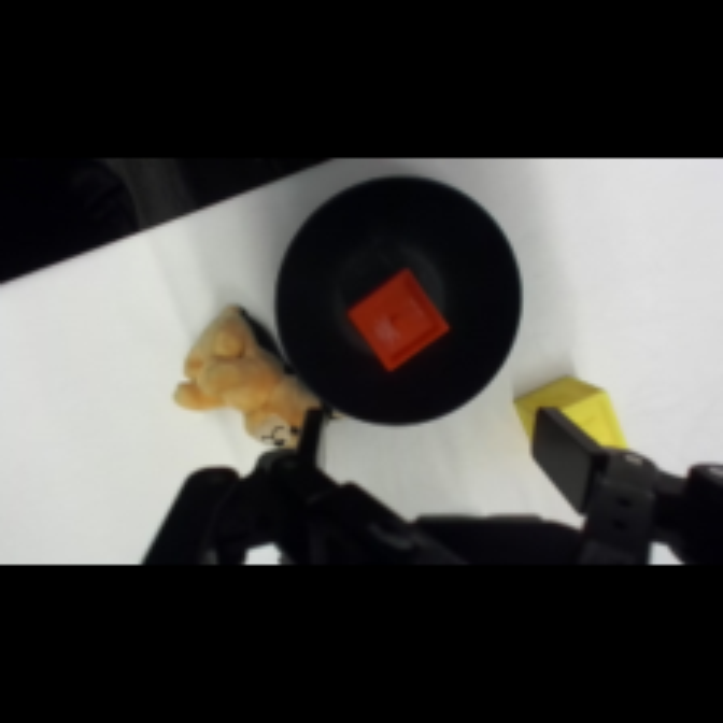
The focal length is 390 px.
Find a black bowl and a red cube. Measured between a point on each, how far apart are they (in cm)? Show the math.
Black bowl: pixel (324, 266), depth: about 31.8 cm
Red cube: pixel (401, 317), depth: about 32.8 cm
Gap across the image: about 7.6 cm
Depth gap = 32.8 - 31.8 = 1.0 cm
Distance = sqrt(gap across the image^2 + depth gap^2) = sqrt(7.6^2 + 1.0^2) = 7.7 cm
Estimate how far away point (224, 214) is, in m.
0.323
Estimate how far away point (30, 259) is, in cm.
87.2
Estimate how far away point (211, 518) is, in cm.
8.7
